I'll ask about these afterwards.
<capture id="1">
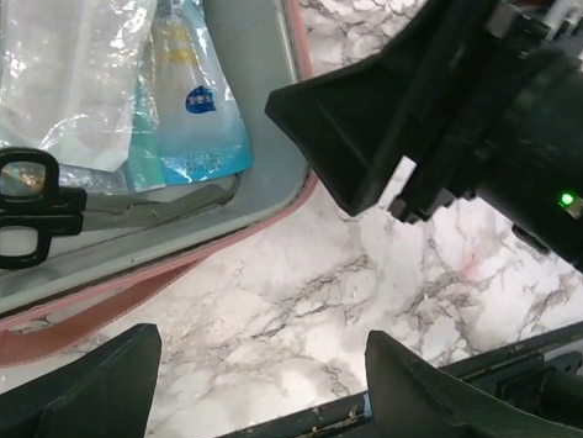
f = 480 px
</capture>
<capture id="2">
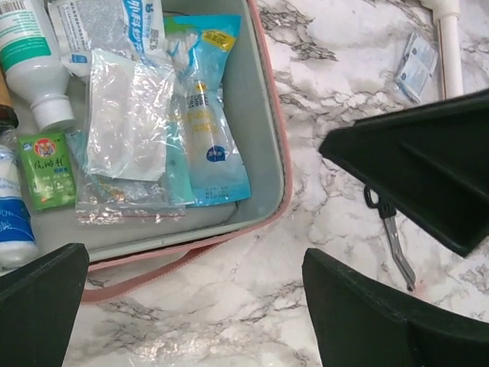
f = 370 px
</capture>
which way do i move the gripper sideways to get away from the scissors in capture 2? left
